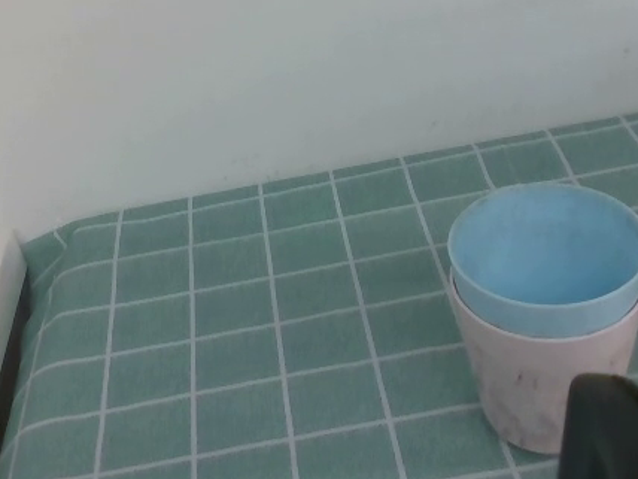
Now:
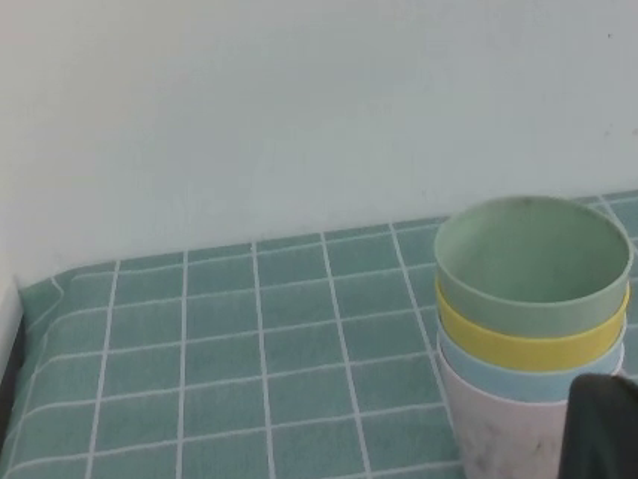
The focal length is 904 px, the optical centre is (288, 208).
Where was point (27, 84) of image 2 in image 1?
[12, 30]
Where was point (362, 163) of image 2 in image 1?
[369, 96]
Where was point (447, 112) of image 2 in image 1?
[457, 37]
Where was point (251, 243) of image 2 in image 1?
[257, 186]
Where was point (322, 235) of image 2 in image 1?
[331, 173]
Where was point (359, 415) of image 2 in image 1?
[377, 360]
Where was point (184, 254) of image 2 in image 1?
[188, 200]
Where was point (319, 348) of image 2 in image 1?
[333, 292]
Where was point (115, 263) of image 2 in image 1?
[118, 213]
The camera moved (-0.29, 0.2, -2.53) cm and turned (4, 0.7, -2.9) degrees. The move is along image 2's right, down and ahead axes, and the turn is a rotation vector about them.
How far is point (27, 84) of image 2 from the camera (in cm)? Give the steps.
Match in image 1: (12, 30)
Lens distortion: small
Corrected for the turn = (12, 30) rotated by (-4, -0.7, 2.9) degrees = (11, 80)
Parallax in x = 11 - 27 = -16 px
Pixels from centre = 11 - 288 = -277 px
Depth = (focal length * move right - pixels from centre * move ahead) / parallax = (904 * (-0.29) - (-277) * (-2.53)) / (-16) = (-262.16 - 700.81) / (-16) = -962.97 / (-16) = 60.2 cm
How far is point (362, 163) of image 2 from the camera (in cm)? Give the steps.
Match in image 1: (369, 96)
Lens distortion: small
Corrected for the turn = (369, 96) rotated by (-4, -0.7, 2.9) degrees = (361, 164)
Parallax in x = 361 - 362 = -1 px, too small to triangulate
Depth: about 66.0 cm
